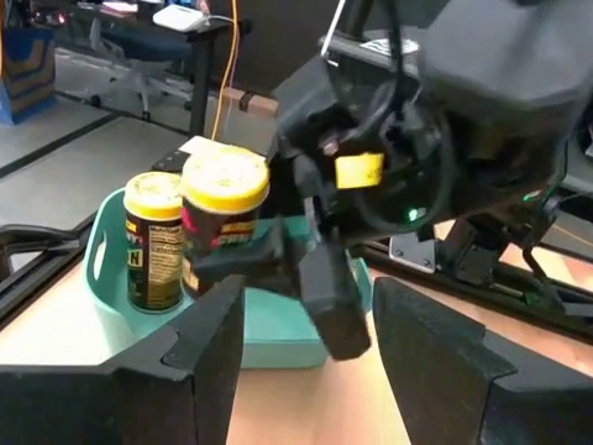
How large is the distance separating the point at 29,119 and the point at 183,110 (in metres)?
0.988

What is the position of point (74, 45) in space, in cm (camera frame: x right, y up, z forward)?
(-178.2, 142.8, 306.6)

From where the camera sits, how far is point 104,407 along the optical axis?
3.4 cm

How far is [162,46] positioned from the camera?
243.8cm

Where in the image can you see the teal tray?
(273, 334)

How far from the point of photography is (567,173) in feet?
2.201

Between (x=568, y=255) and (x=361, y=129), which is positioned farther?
(x=568, y=255)

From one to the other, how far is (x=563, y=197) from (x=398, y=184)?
23.02 inches

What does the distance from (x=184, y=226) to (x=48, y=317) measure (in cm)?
15.6

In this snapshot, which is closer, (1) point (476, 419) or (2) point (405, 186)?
(1) point (476, 419)

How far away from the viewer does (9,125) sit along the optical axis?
7.043ft

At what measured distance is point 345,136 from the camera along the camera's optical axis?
0.619 feet

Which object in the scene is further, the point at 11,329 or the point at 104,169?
the point at 104,169

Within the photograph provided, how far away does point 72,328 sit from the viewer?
0.974 feet

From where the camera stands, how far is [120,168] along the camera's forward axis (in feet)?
6.700

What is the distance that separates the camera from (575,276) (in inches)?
21.41

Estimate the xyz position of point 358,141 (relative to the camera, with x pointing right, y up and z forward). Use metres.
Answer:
(0.028, 0.038, 0.189)

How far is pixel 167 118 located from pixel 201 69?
879mm
